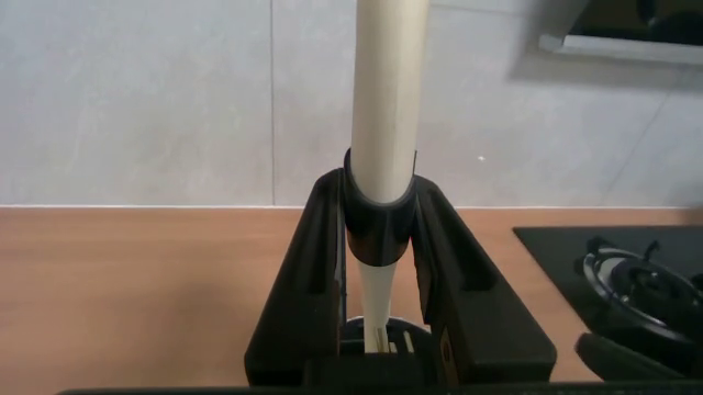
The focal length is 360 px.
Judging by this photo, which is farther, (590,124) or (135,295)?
(590,124)

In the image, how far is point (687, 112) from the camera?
79.7 centimetres

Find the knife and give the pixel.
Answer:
(387,99)

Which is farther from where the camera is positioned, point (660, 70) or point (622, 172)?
point (622, 172)

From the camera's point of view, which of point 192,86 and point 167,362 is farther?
point 192,86

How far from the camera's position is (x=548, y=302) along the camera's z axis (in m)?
0.62

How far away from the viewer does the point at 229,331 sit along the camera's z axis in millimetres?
482

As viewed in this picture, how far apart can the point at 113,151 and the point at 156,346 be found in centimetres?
38.4

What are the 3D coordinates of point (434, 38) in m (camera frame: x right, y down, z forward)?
(0.144, -0.278, 0.603)

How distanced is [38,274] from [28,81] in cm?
30.4

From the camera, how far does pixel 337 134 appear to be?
2.267 feet

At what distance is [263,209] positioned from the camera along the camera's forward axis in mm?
719

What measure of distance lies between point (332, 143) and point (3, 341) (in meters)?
0.55

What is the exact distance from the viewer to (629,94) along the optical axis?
74.1cm

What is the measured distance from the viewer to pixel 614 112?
2.500 ft

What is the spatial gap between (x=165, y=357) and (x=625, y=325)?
723mm

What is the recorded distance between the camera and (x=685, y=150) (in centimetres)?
87.1

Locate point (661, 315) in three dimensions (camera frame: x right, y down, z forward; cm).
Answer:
(55.9, 20.4, 62.3)
